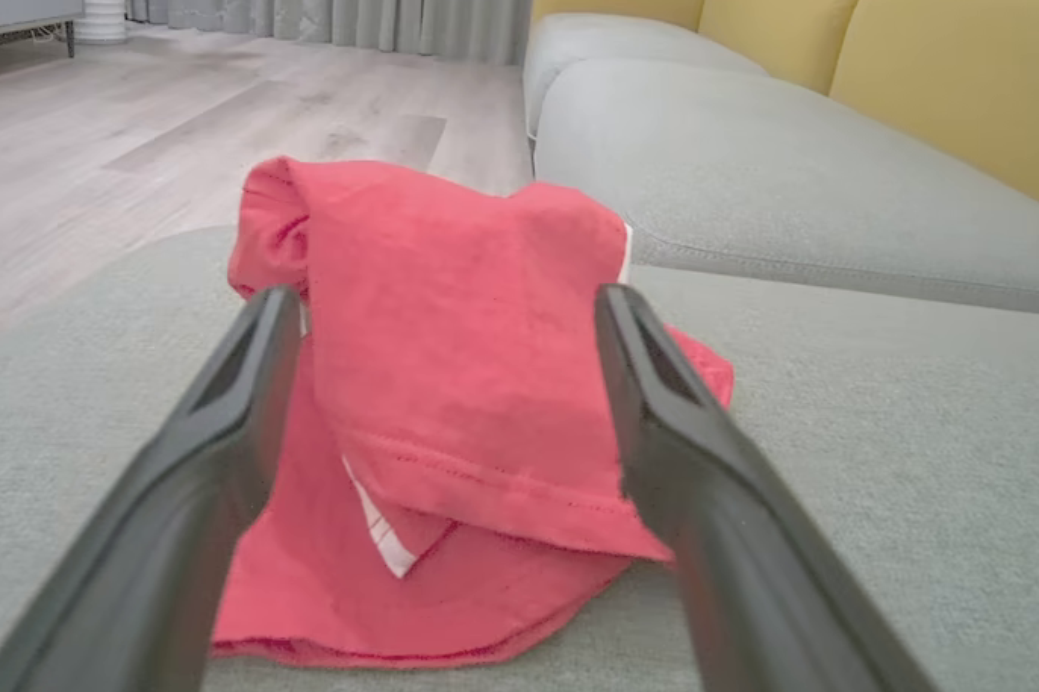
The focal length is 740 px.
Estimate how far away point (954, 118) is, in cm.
114.6
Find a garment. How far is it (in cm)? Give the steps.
Location: (449, 398)
Edge pixels: (437, 665), (457, 187)
Size in pixels = √((457 − 437)² + (665 − 187)²) = 478 px
True size ≈ 15.3 cm
Depth = focal length × true size / size in pixels = 740 × 15.3 / 478 = 23.7 cm
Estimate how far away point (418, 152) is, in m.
2.054
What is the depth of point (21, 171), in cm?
161.5
